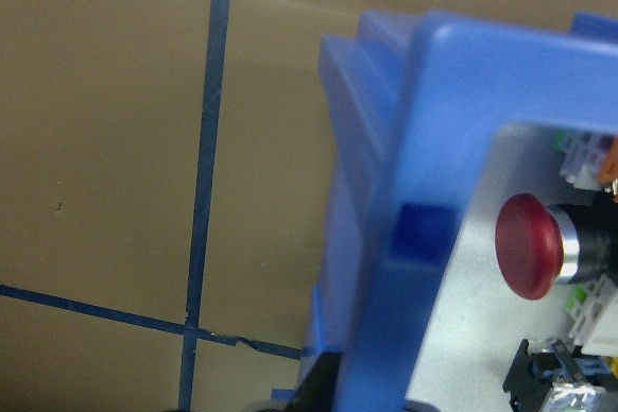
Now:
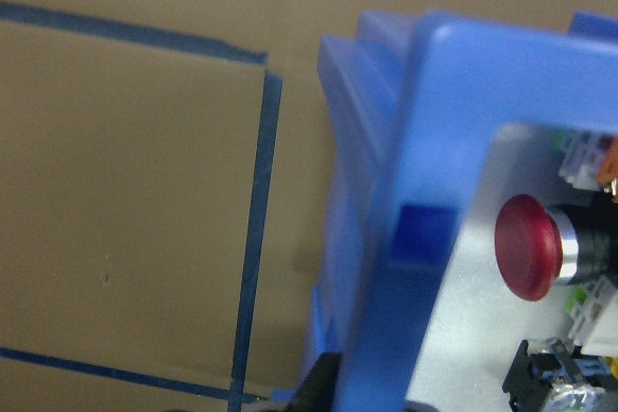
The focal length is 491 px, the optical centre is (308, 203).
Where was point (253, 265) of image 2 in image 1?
[204, 196]
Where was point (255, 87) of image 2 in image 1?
[202, 6]
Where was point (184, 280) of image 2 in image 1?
[136, 210]
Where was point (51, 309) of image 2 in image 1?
[7, 237]
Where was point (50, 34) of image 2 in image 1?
out of view
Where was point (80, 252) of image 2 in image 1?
[33, 178]
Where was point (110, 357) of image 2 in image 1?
[67, 288]
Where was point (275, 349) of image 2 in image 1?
[228, 284]
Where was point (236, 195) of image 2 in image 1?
[185, 122]
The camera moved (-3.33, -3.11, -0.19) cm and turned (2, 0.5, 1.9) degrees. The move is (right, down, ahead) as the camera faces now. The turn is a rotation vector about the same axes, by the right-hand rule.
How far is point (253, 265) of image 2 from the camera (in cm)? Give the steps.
Same point in image 1: (204, 196)
Lens distortion: small
Corrected for the turn = (204, 196) rotated by (-2, -0.5, -1.9) degrees = (200, 217)
Shift in x = 200 - 253 = -53 px
Pixels from centre = 200 - 308 = -108 px
Depth = (focal length * move right - pixels from centre * move ahead) / shift = (491 * (-3.33) - (-108) * (-0.19)) / (-53) = (-1635.03 - 20.52) / (-53) = -1655.55 / (-53) = 31.2 cm
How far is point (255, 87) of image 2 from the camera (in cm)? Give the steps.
Same point in image 1: (202, 6)
Lens distortion: small
Corrected for the turn = (202, 6) rotated by (-2, -0.5, -1.9) degrees = (193, 29)
Shift in x = 193 - 255 = -62 px
Pixels from centre = 193 - 308 = -115 px
Depth = (focal length * move right - pixels from centre * move ahead) / shift = (491 * (-3.33) - (-115) * (-0.19)) / (-62) = (-1635.03 - 21.85) / (-62) = -1656.88 / (-62) = 26.7 cm
